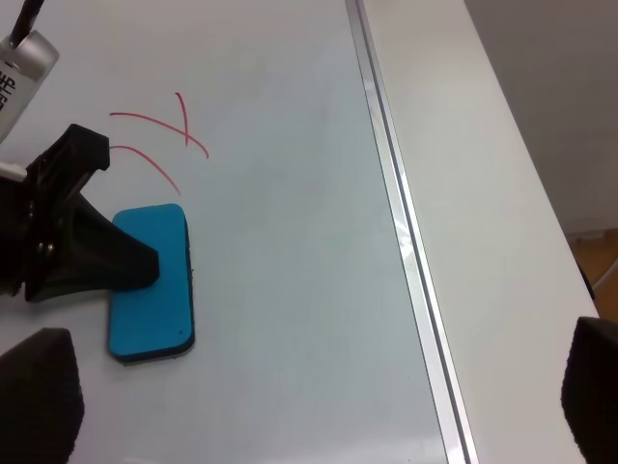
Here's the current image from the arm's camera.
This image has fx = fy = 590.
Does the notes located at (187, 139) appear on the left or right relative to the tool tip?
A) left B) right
A)
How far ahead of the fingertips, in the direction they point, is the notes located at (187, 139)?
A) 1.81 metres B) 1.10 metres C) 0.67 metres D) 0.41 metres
D)
